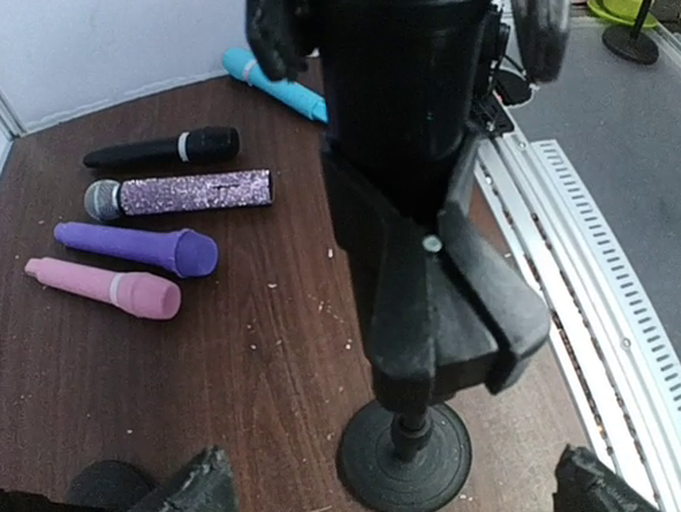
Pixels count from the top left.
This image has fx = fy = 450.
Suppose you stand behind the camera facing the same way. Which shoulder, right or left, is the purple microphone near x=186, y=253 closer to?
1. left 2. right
1

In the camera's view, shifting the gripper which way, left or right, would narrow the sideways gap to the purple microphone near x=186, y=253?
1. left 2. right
1

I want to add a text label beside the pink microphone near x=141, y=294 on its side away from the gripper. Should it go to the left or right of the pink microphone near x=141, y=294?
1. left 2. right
1

